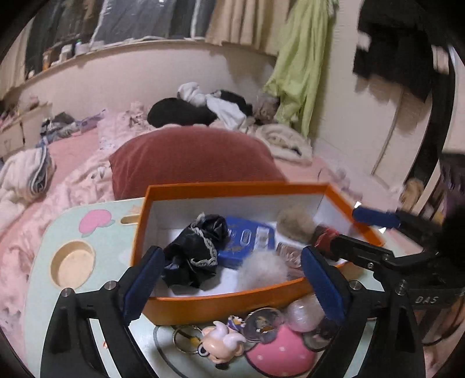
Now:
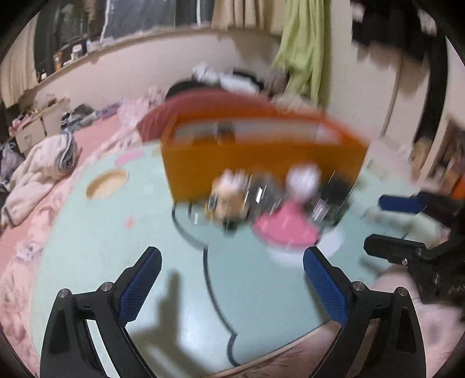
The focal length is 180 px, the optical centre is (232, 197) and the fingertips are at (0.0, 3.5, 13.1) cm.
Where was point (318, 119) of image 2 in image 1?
[322, 189]
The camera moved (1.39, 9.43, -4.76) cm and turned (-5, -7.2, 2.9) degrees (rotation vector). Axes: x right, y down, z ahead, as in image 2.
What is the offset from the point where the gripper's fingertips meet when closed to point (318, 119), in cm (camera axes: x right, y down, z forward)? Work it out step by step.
Same point in image 1: (322, 189)
Lens distortion: too large to triangulate
Estimated depth ≈ 25.3 cm
Right of the camera ≈ 14.3 cm
Down from the camera ≈ -12.9 cm
Offset = (right, down, depth) - fingertips = (14.3, -12.9, 25.3) - (0.0, 3.5, 13.1) = (14.3, -16.4, 12.2) cm
Between the fingers? no
